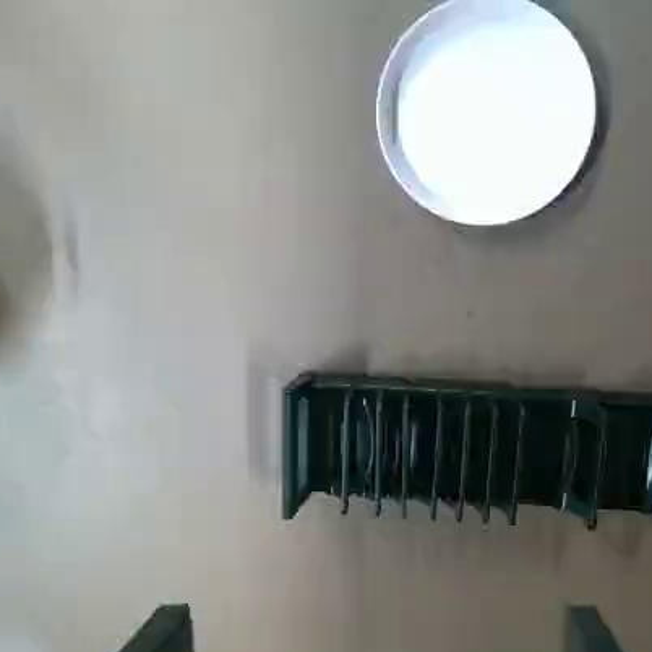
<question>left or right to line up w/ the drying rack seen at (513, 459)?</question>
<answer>Right!</answer>
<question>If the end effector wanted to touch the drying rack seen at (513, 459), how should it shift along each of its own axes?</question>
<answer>9.4 centimeters to the right, then 5.5 centimeters down, then 41.1 centimeters forward</answer>
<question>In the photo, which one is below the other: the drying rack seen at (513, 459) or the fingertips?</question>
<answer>The fingertips</answer>
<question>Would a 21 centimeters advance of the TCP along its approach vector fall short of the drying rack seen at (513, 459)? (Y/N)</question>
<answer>Y</answer>
